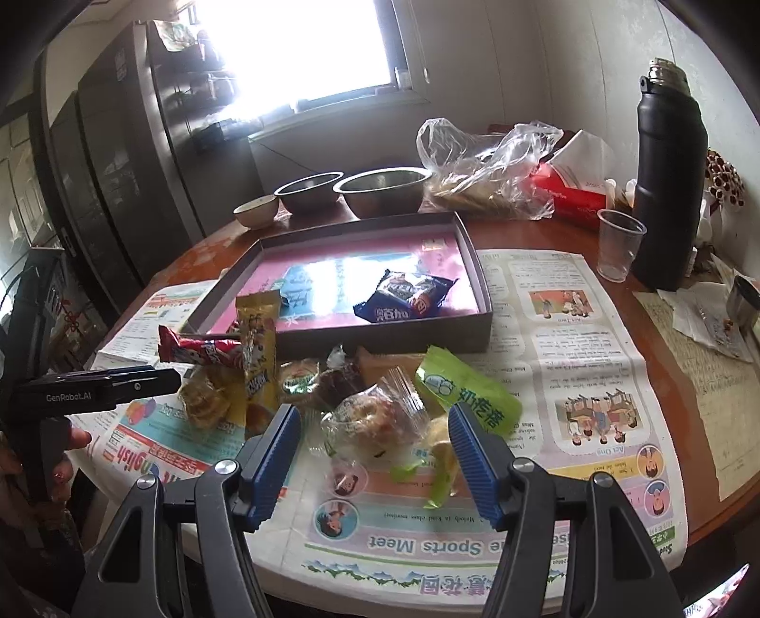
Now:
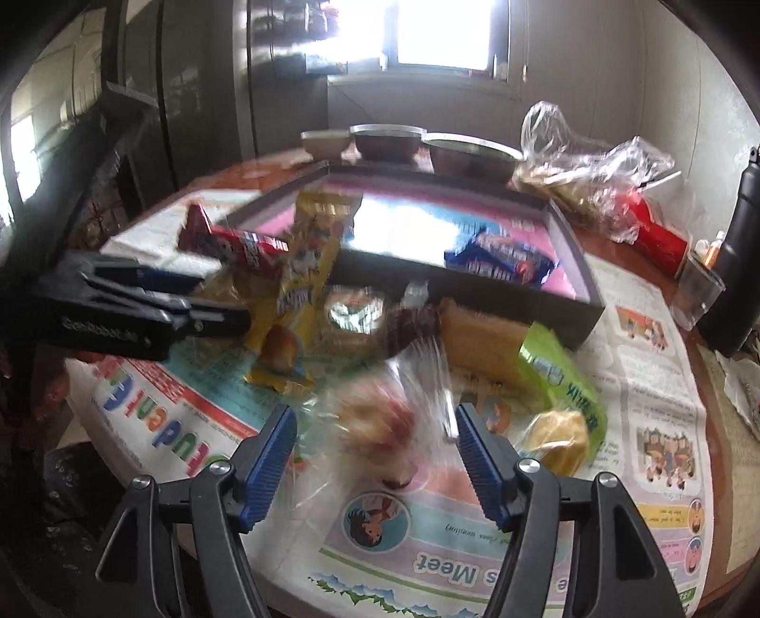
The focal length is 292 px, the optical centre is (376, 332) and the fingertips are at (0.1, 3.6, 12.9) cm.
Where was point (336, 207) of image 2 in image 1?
[262, 307]
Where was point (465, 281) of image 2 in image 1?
[372, 329]
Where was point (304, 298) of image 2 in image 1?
[262, 380]
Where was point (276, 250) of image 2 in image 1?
[231, 346]
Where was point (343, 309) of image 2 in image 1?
[291, 380]
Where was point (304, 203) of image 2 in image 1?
[240, 308]
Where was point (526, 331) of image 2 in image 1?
[422, 356]
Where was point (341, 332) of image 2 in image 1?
[293, 396]
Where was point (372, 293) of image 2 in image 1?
[310, 361]
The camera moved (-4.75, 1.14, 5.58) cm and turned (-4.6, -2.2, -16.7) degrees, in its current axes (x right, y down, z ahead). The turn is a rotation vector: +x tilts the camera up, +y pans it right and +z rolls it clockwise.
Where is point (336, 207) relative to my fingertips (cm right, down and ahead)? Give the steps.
In image 1: (262, 307)
Lens distortion: too large to triangulate
Estimated depth: about 14.9 cm
Right of the camera: about -2.2 cm
Down from the camera: about -6.8 cm
Offset = (right, down, depth) - fingertips = (-2.2, -6.8, 14.9) - (0.1, 3.6, 12.9) = (-2.3, -10.4, 2.0) cm
Between the fingers? no
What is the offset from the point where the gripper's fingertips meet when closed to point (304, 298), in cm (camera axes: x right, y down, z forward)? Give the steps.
In image 1: (262, 380)
Lens distortion: too large to triangulate
Estimated depth: about 14.1 cm
Right of the camera = (x - centre x) * depth / focal length = (304 - 376) * 14.1 / 292 = -3.5 cm
Down from the camera = (y - centre y) * depth / focal length = (298 - 332) * 14.1 / 292 = -1.6 cm
Offset = (right, down, depth) - fingertips = (-3.5, -1.6, 14.1) - (0.1, 3.6, 12.9) = (-3.6, -5.2, 1.2) cm
Between the fingers? no
